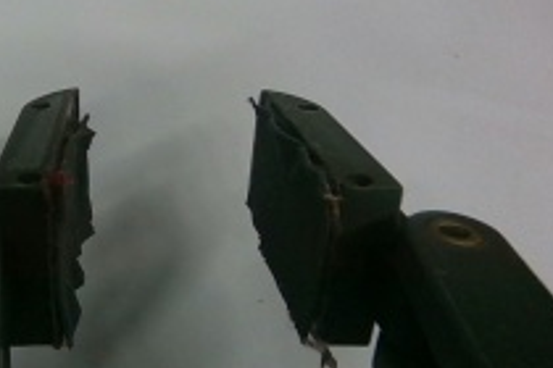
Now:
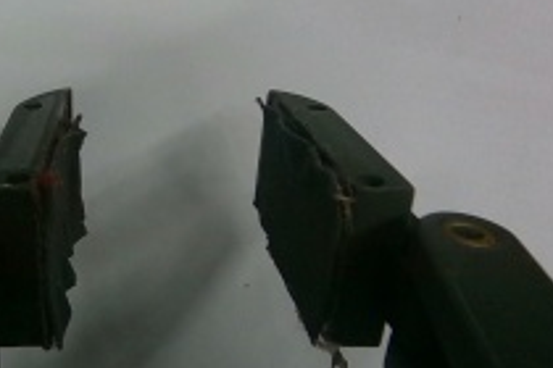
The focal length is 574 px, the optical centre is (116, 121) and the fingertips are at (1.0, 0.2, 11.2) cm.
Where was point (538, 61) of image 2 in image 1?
[533, 98]
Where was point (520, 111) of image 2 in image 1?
[514, 144]
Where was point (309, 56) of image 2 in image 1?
[308, 86]
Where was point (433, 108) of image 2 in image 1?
[430, 139]
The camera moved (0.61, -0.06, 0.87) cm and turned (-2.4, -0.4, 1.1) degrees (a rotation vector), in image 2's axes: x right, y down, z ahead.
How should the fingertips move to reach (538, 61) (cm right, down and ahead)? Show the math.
Match in image 1: (533, 98)
Lens distortion: small
Without the rotation = (533, 98) rotated by (2.4, 0.4, -1.1) degrees = (540, 66)
Parallax in y = 66 - 61 = 5 px, too small to triangulate
Depth: about 13.9 cm
Right of the camera: about 10.4 cm
Down from the camera: about -1.5 cm
Offset = (right, down, depth) - fingertips = (10.4, -1.5, 13.9) - (1.0, 0.2, 11.2) = (9.4, -1.7, 2.7) cm
Is that point where the fingertips would close? no
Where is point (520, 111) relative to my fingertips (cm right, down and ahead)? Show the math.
Match in image 1: (514, 144)
Lens distortion: small
Without the rotation = (514, 144) rotated by (2.4, 0.4, -1.1) degrees = (520, 112)
Parallax in y = 112 - 111 = 1 px, too small to triangulate
Depth: about 13.2 cm
Right of the camera = (x - centre x) * depth / focal length = (520 - 116) * 13.2 / 574 = 9.3 cm
Down from the camera = (y - centre y) * depth / focal length = (111 - 121) * 13.2 / 574 = -0.2 cm
Offset = (right, down, depth) - fingertips = (9.3, -0.2, 13.2) - (1.0, 0.2, 11.2) = (8.3, -0.4, 2.0) cm
Is that point where the fingertips would close? no
